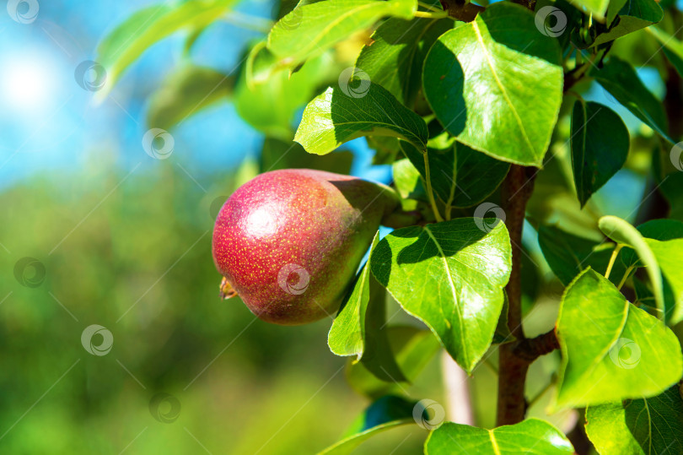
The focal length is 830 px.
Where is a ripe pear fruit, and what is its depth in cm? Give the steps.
Position in the image: (297, 241)
Edges: (221, 290), (383, 186)
Size in pixels = √((383 - 221)² + (290 - 186)²) = 193 px
Actual size ≈ 8.4 cm
Distance from the camera = focal length · actual size / size in pixels = 830 · 8.4 / 193 = 36.1 cm
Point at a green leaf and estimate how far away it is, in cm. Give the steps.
Position in the image: (449, 280)
Edges: (411, 228), (492, 338)
Size in pixels = √((492 - 411)² + (338 - 228)²) = 137 px
Actual size ≈ 5.1 cm
Distance from the camera = focal length · actual size / size in pixels = 830 · 5.1 / 137 = 30.9 cm
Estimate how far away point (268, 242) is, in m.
0.35
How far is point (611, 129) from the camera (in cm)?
38.3
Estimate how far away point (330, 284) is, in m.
0.36
